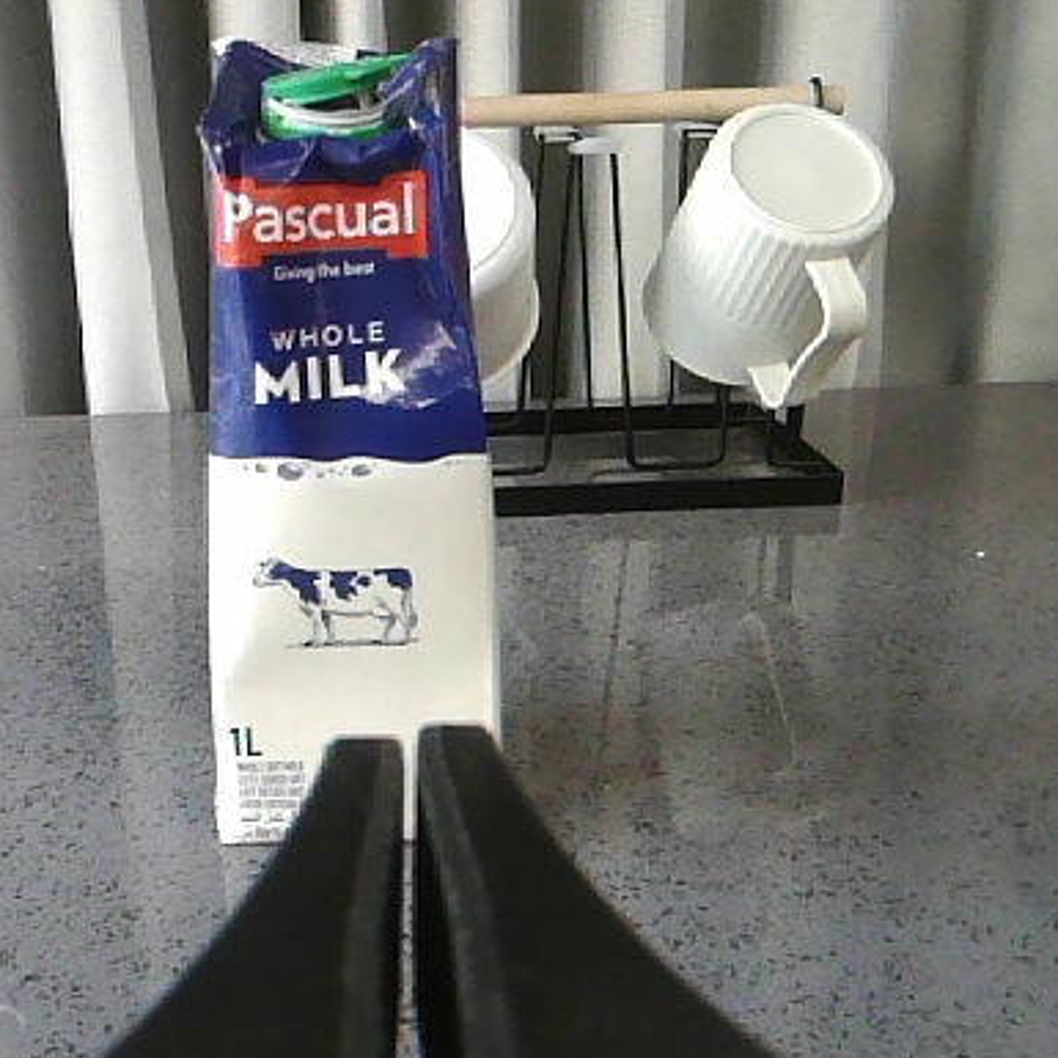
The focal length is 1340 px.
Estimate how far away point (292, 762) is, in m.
0.34
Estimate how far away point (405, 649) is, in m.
0.32
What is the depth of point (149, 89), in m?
0.72
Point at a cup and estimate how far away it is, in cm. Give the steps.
Position in the image: (754, 295)
Endpoints: (717, 380), (842, 120)
Size in pixels = √((842 - 717)² + (380 - 120)²) = 288 px
Physical size ≈ 11.7 cm
Depth = focal length × physical size / size in pixels = 1340 × 11.7 / 288 = 54.4 cm
